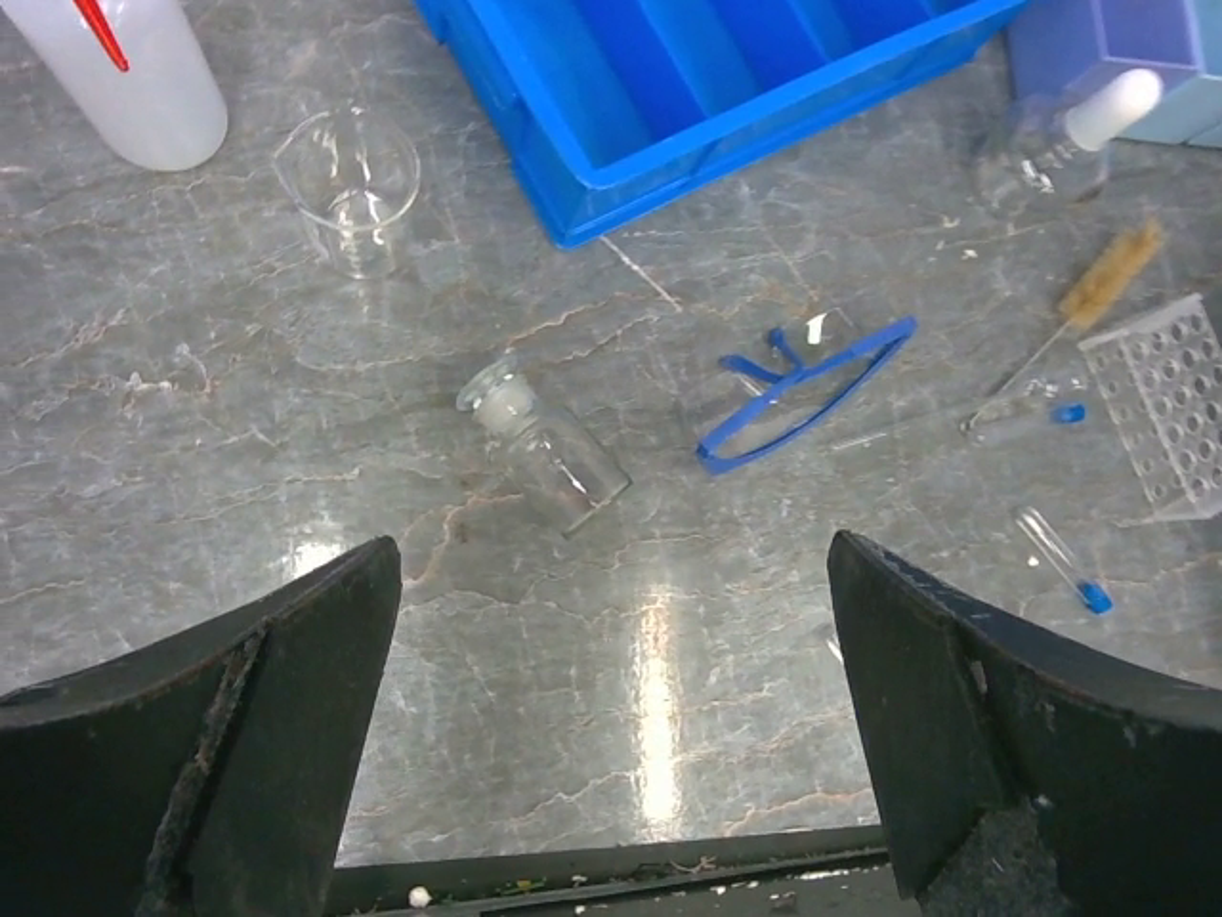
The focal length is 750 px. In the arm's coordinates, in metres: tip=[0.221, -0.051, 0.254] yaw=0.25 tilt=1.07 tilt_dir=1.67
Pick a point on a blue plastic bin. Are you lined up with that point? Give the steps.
Blue plastic bin: pixel (625, 104)
Where the gripper would land if lowered vertically: (498, 575)
Error right in the picture ≈ 0.065 m
Error up in the picture ≈ 0.269 m
Picture right, in the arm's axes = (cos(yaw), sin(yaw)) = (cos(0.25), sin(0.25)) = (0.969, 0.247)
Picture up, in the arm's axes = (-sin(yaw), cos(yaw)) = (-0.247, 0.969)
Move = error right · picture right + error up · picture up = 0.065 · (0.969, 0.247) + 0.269 · (-0.247, 0.969) = (-0.003, 0.277) m
New position = tip + move = (0.221, -0.051) + (-0.003, 0.277) = (0.218, 0.226) m
Distance to move = √((-0.003)² + 0.277²) = 0.277 m
Lined up (within 0.02 m)? 0.277 ≥ 0.02, so no
